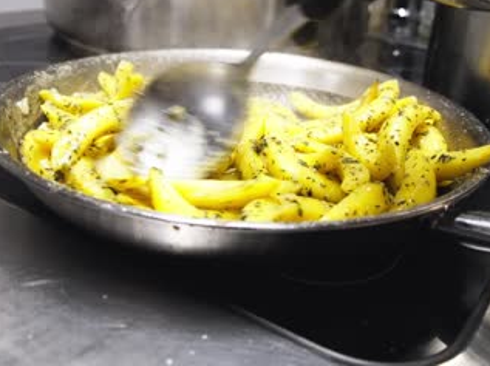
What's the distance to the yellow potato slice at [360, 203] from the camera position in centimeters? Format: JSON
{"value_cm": 50.7}

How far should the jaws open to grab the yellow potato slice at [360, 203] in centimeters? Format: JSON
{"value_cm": 1.6}

